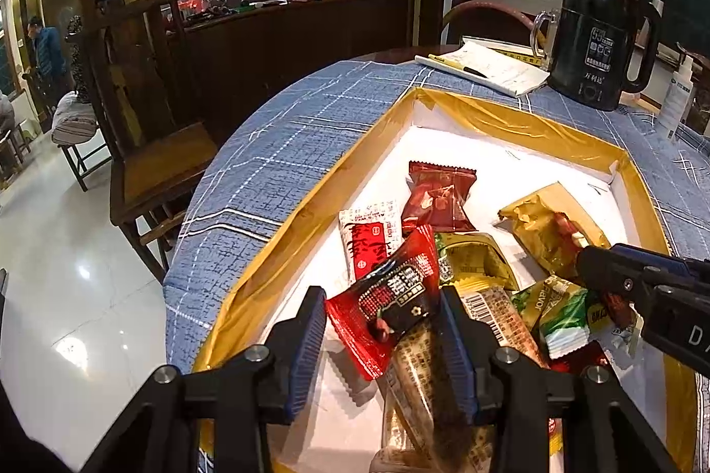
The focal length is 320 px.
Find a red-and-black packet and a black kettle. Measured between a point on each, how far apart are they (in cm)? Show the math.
Red-and-black packet: at (397, 295), depth ≈ 10.8 cm
Black kettle: at (599, 18), depth ≈ 33.9 cm
Offset in the image plane ≈ 49.4 cm
Depth offset = 33.9 - 10.8 = 23.1 cm
Distance = √(offset in the image plane² + depth offset²) = √(49.4² + 23.1²) = 54.5 cm
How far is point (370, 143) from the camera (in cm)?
22.5
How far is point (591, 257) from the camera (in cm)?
12.6
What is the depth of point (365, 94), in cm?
37.8
